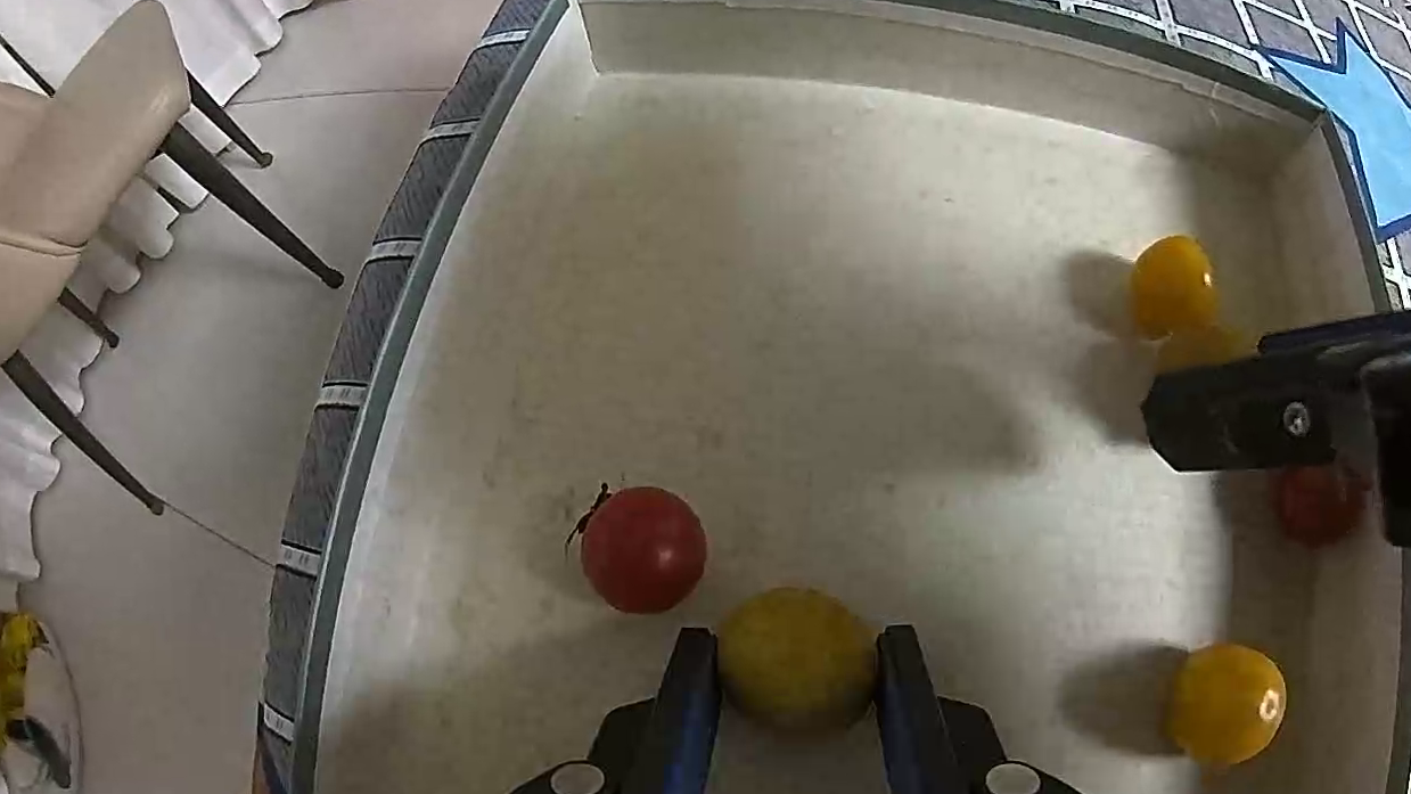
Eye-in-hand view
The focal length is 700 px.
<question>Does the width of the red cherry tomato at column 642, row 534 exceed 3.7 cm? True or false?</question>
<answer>false</answer>
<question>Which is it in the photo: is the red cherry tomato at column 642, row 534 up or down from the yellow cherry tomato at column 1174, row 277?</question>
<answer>down</answer>
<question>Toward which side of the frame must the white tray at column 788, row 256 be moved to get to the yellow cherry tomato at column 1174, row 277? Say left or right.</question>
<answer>right</answer>
